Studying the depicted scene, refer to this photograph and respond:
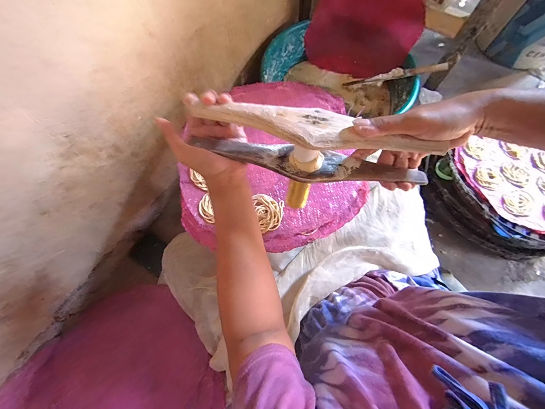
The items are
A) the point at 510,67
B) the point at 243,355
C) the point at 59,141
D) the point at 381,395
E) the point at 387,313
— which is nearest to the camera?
the point at 381,395

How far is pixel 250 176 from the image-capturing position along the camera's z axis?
0.463 m

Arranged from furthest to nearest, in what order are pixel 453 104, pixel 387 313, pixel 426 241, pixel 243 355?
pixel 426 241
pixel 387 313
pixel 243 355
pixel 453 104

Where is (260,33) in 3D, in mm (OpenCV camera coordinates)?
(-37, -503, 709)

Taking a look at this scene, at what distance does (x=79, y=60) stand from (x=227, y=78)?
15.19 inches

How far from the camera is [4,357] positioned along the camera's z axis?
52.5cm

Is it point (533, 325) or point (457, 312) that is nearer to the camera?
point (533, 325)

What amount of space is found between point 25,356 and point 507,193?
1207mm

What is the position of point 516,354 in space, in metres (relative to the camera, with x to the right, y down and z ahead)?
(0.206, 0.127, 0.204)

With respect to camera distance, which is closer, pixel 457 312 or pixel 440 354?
pixel 440 354

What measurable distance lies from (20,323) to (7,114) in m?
0.447

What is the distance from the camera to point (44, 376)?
58.0 centimetres

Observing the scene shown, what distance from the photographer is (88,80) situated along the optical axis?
38.3 centimetres

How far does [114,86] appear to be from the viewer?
0.427 metres

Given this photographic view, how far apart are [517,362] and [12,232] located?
67.3 centimetres

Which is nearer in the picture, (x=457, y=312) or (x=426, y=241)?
(x=457, y=312)

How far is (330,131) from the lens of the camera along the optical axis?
0.882ft

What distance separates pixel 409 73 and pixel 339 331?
2.327 ft

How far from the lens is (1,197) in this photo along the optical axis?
0.365 metres

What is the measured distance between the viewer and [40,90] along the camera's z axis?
13.41 inches

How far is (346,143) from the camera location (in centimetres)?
26.8

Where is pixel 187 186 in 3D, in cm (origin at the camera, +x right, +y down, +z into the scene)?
(-16.1, -3.3, 45.5)

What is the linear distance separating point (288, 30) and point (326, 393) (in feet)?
2.969
